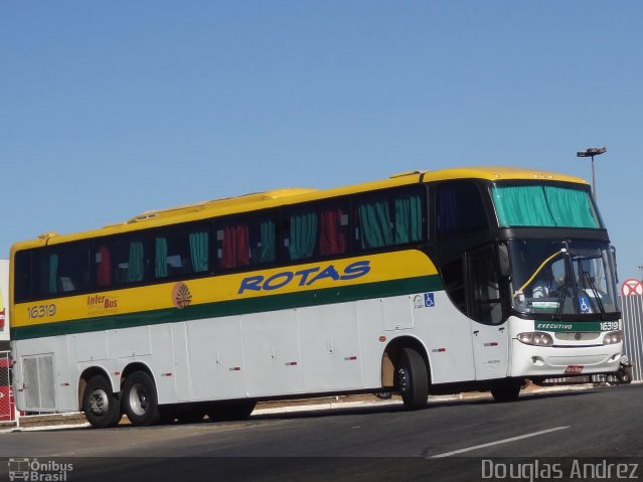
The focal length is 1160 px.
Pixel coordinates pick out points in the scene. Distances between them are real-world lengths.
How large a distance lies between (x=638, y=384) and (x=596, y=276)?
38.1 ft

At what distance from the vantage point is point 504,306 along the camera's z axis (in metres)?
19.9

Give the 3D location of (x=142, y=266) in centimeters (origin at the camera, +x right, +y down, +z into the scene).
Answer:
(-378, 53, 2453)

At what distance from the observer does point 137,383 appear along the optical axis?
81.6 ft

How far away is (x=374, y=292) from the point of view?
2130 cm

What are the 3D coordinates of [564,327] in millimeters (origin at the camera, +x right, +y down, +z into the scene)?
(4220, 1506, 20248)

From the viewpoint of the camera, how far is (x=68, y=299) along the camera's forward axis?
25.7 m

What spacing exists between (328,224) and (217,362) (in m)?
3.99

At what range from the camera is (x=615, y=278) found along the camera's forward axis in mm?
21326

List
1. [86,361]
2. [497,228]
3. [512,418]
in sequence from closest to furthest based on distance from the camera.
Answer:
1. [512,418]
2. [497,228]
3. [86,361]

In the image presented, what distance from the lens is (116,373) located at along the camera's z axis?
82.2 feet

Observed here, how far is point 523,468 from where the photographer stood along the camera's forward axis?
1116 centimetres

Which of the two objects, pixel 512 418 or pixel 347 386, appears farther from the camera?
pixel 347 386

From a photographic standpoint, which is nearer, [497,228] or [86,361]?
[497,228]

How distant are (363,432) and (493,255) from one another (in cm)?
475

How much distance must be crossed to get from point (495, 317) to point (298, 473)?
861 cm

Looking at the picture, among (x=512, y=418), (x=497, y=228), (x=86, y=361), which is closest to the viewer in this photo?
(x=512, y=418)

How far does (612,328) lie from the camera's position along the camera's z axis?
21.0 m

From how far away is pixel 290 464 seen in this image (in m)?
13.1

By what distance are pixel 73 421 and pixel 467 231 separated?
19272 mm

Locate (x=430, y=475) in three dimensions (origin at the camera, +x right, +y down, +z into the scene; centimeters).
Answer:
(104, 225, 1117)

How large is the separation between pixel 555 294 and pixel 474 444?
287 inches

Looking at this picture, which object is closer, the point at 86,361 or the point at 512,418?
the point at 512,418
